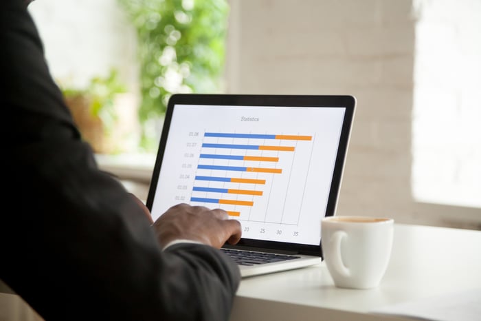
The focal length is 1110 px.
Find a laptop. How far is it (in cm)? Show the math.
Position in the image: (258, 170)
Edges: (161, 137), (338, 195)
Size in the image = √((338 − 161)² + (195 − 137)²) = 186 px
Real size ≈ 30.3 cm
Distance = focal length × real size / size in the image = 1110 × 30.3 / 186 = 180.8 cm
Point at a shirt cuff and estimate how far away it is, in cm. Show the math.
Position in the image: (181, 242)
Edges: (163, 246), (203, 243)
Size in the image = √((203 − 163)² + (246 − 243)²) = 40 px
Real size ≈ 5.3 cm
Distance = focal length × real size / size in the image = 1110 × 5.3 / 40 = 147.1 cm
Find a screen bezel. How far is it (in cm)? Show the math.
Position in the image: (267, 102)
Edges: (164, 120), (343, 164)
Size in the image = √((343 − 164)² + (164 − 120)²) = 184 px
Real size ≈ 30.0 cm
Distance = focal length × real size / size in the image = 1110 × 30.0 / 184 = 181.0 cm
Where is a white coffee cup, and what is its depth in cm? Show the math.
Position in the image: (356, 249)
Edges: (352, 216), (361, 288)
Size in the image = √((361 − 352)² + (288 − 216)²) = 73 px
Real size ≈ 9.7 cm
Distance = focal length × real size / size in the image = 1110 × 9.7 / 73 = 147.5 cm
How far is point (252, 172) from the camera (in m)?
1.808
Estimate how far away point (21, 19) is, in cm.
134.6
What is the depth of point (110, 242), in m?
1.315
